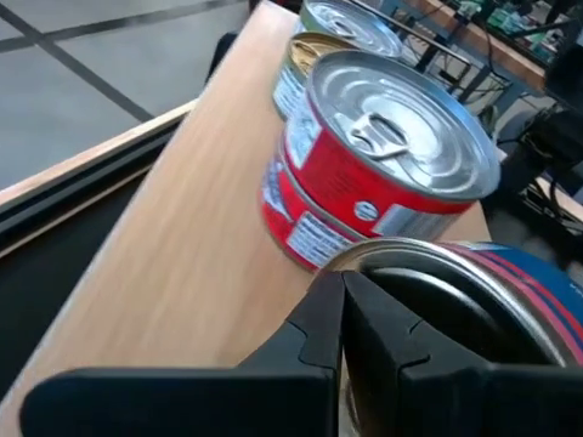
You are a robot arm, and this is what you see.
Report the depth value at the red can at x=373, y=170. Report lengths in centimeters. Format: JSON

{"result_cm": 13.2}

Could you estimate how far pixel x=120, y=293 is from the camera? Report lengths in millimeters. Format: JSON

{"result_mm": 138}

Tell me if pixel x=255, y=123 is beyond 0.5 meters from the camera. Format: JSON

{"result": false}

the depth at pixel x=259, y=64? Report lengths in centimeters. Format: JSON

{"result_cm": 26.9}

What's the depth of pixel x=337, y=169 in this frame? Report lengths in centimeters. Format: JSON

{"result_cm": 13.8}

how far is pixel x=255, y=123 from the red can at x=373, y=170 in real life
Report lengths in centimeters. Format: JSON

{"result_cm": 11.2}

